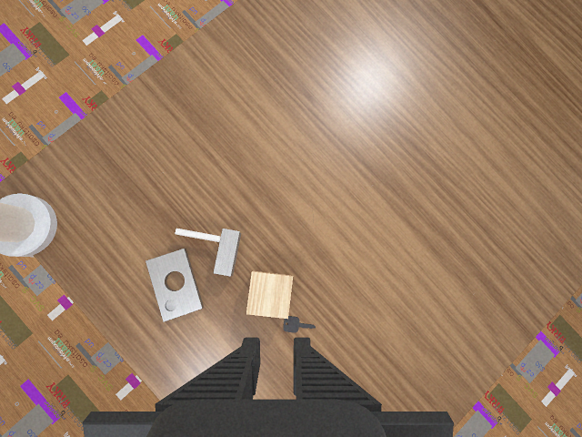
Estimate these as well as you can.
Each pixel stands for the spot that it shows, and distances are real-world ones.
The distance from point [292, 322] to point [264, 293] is 8.3 centimeters.
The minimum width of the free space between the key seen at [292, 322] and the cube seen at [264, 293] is 0.4 centimeters.
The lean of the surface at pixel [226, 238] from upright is 90 deg.
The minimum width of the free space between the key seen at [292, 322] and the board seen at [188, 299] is 12.0 centimeters.
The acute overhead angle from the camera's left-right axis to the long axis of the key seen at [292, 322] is 8 deg.
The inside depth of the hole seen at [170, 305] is 0.6 centimeters.
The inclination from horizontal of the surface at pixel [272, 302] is 0 deg.
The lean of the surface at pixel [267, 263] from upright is 90 deg.
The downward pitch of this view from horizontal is 81 deg.
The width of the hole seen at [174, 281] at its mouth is 2.9 centimeters.
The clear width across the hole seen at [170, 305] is 1.7 centimeters.
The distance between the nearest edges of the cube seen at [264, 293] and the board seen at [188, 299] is 6.5 centimeters.
